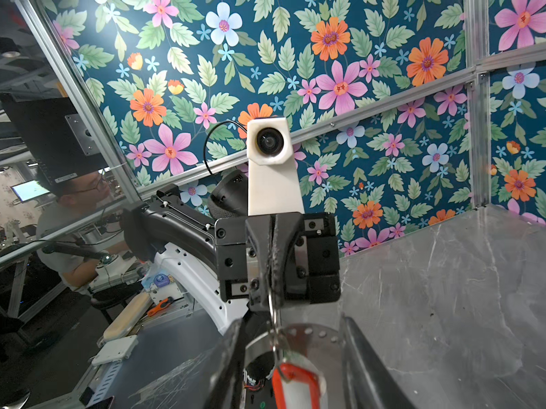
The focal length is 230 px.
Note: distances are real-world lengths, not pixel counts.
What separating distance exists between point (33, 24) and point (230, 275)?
0.72 metres

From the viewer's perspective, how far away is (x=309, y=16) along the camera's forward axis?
56.8 centimetres

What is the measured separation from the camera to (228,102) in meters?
0.63

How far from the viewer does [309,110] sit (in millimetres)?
641

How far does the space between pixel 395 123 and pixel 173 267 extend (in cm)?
68.0

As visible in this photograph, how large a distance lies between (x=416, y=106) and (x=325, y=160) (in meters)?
0.30

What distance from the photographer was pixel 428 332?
1.439ft

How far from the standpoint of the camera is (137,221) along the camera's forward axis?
0.39 metres

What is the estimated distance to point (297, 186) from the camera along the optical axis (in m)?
0.20

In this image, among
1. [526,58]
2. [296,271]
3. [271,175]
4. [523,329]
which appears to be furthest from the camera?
[526,58]

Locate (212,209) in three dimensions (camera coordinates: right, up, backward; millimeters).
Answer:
(-69, -5, -276)

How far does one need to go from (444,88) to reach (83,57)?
93.5cm

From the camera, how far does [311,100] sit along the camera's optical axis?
2.073ft

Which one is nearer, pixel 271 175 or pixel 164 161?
pixel 271 175

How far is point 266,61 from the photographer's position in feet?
1.97

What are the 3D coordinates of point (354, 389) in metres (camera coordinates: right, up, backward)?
(0.026, -0.055, -0.073)
